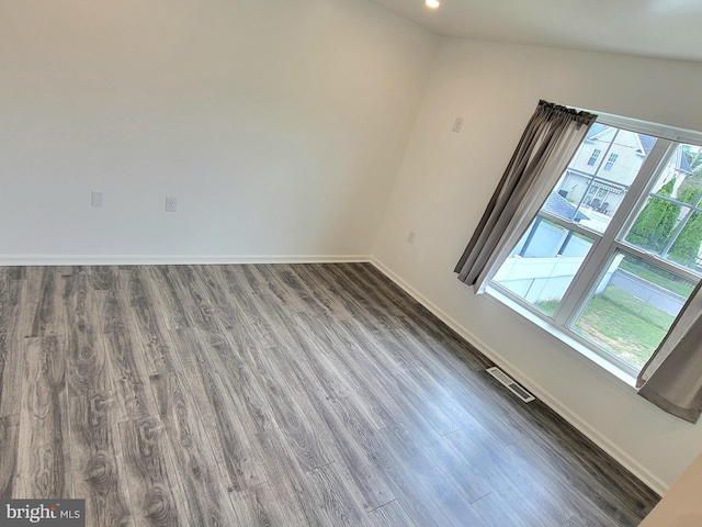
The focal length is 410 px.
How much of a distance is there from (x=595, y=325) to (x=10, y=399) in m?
3.39

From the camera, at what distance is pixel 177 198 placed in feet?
10.6

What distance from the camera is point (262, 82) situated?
10.3ft

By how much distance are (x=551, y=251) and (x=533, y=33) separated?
1495 mm

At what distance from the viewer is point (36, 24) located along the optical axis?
95.0 inches

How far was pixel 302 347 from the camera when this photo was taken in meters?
2.78

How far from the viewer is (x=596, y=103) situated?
2.64 m

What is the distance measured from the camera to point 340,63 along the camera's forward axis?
11.0 ft

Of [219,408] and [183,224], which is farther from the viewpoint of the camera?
[183,224]

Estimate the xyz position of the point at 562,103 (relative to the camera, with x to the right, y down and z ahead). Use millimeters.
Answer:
(1458, -1102, 2822)

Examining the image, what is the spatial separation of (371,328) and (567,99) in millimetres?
2151

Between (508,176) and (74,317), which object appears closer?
(74,317)

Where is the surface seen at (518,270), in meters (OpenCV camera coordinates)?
(1.35, 0.06, 3.30)

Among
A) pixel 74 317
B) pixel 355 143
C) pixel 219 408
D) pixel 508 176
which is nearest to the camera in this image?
pixel 219 408

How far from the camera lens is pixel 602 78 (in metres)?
2.58

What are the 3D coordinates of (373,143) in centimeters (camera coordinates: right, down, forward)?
(21, -113, 385)

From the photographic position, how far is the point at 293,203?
147 inches

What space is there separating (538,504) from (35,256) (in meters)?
3.55

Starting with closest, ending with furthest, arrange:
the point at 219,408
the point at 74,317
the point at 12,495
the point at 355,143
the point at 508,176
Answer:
1. the point at 12,495
2. the point at 219,408
3. the point at 74,317
4. the point at 508,176
5. the point at 355,143

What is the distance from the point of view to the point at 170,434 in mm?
1918

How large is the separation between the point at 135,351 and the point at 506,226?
2.62 m

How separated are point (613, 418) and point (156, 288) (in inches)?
127

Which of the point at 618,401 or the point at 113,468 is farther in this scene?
the point at 618,401
